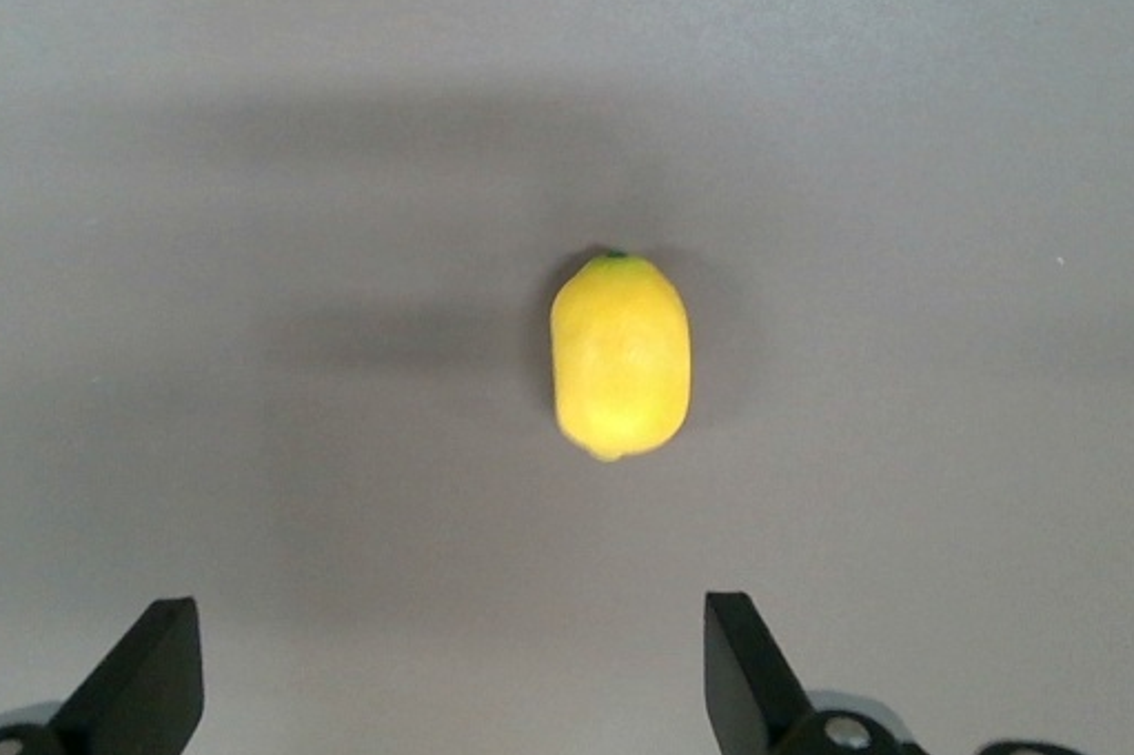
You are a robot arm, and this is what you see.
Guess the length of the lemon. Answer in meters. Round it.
0.09
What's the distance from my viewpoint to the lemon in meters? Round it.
0.35
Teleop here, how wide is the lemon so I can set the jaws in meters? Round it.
0.06
